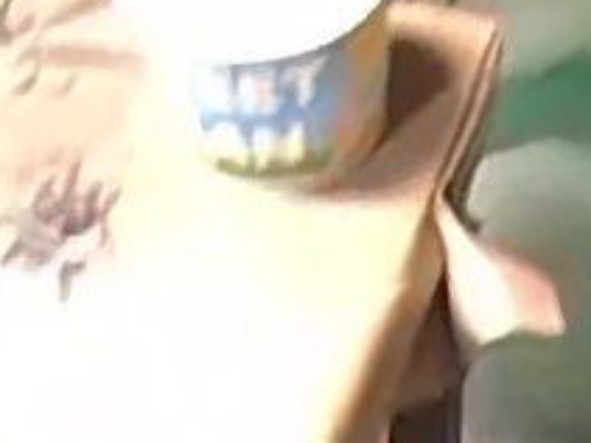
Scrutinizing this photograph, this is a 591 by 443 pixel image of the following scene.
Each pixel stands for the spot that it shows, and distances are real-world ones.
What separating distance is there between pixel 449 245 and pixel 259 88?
0.271 feet

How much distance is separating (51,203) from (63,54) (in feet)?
0.25

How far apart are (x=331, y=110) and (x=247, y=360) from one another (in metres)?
0.09

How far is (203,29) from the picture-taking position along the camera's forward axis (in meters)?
0.59

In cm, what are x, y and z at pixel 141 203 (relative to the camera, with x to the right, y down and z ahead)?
(-5.3, -0.6, 56.7)

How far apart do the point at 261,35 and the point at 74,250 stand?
0.11 m

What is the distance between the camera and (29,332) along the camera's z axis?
21.53 inches

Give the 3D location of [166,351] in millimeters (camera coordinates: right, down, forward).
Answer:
(-43, 44, 557)

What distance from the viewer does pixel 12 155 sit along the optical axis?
0.59m

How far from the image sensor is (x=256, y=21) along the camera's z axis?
595 millimetres

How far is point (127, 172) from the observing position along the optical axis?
0.58 m

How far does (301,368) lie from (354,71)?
10.5cm

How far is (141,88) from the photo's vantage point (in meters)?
0.60

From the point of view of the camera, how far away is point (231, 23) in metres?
0.59

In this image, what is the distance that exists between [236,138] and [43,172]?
8.1 centimetres

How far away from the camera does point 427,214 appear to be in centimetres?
56.2

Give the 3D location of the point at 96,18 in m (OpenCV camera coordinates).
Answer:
(-0.074, -0.076, 0.618)

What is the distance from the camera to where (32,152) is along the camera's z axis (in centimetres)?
59.4
